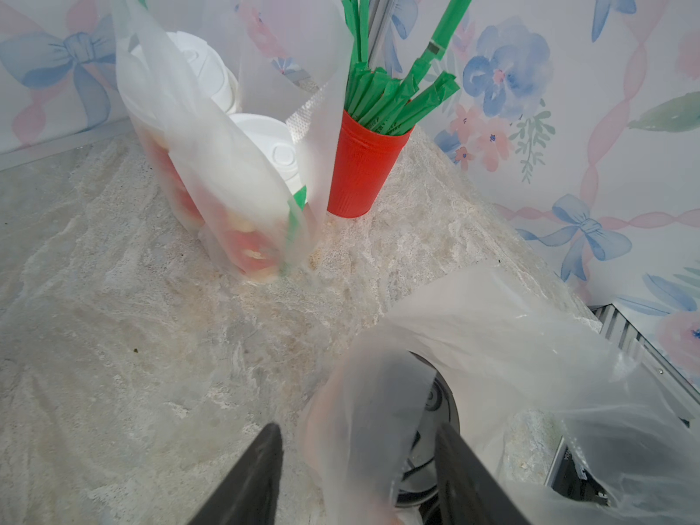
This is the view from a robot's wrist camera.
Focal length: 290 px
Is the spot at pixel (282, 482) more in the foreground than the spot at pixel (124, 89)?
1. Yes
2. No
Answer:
2
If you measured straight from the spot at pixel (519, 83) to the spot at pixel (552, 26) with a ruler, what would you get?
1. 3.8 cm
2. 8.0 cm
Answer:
2
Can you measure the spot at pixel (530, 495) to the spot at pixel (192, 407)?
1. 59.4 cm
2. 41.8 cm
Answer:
2
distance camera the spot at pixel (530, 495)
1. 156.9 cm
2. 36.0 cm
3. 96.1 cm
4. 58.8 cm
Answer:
2
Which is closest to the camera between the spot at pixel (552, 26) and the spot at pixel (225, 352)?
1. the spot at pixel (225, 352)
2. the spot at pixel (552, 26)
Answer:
1
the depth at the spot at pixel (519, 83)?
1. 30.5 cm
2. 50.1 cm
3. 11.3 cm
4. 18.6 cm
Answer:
2
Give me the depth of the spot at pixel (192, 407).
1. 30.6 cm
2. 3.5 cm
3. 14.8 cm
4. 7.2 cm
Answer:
1
